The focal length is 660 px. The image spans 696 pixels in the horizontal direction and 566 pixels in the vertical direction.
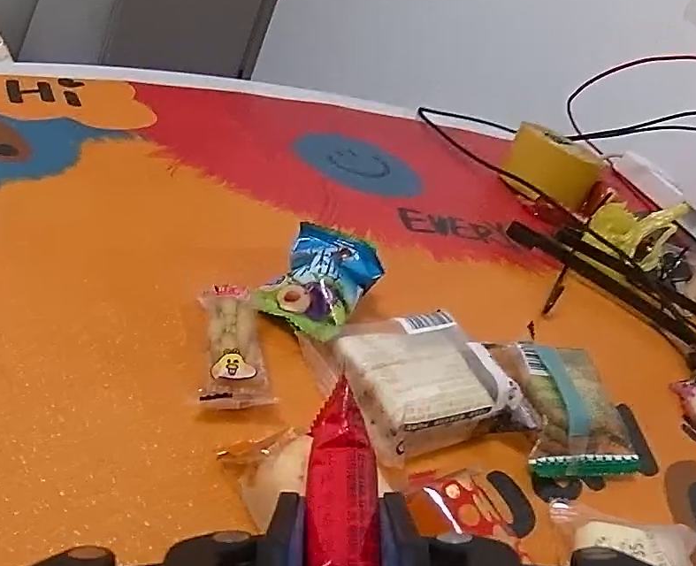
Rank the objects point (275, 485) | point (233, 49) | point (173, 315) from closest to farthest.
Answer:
1. point (275, 485)
2. point (173, 315)
3. point (233, 49)

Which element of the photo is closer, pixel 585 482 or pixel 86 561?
pixel 86 561

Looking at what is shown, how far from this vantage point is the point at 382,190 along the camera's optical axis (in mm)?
442

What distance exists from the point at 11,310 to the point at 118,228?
0.08m

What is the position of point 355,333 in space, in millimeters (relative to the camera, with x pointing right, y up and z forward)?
(3, -20, 255)

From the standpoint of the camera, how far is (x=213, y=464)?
210 millimetres

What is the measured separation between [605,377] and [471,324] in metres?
0.09

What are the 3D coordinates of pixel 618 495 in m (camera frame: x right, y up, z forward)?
(0.123, -0.094, 0.270)

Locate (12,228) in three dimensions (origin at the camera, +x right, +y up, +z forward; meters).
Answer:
(-0.152, 0.028, 0.272)

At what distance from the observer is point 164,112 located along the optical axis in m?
0.43

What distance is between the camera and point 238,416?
0.23 meters

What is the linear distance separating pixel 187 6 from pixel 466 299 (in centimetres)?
180.6

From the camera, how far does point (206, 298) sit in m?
0.25

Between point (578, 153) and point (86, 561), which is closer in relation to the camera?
point (86, 561)

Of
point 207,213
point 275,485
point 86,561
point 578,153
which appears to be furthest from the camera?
point 578,153

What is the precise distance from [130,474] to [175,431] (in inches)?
1.01

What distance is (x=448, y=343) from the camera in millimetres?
265

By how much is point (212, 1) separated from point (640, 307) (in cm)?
181.3

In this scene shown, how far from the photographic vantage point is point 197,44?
1.95 meters

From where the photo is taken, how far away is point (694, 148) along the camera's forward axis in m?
0.81

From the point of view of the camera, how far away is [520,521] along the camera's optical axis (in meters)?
0.24

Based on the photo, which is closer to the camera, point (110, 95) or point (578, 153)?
point (110, 95)

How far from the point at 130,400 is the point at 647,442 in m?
0.26
